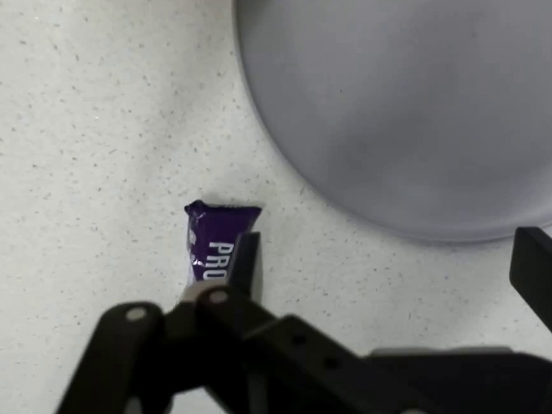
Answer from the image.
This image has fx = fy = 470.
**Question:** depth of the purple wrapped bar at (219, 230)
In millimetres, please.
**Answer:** 302 millimetres

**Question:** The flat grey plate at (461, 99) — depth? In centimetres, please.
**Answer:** 26.6 centimetres

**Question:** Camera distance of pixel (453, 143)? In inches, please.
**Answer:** 11.0 inches

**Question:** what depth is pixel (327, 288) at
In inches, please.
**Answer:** 13.5 inches

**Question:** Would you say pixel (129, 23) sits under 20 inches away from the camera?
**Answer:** Yes

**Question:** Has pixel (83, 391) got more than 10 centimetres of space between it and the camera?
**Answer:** No

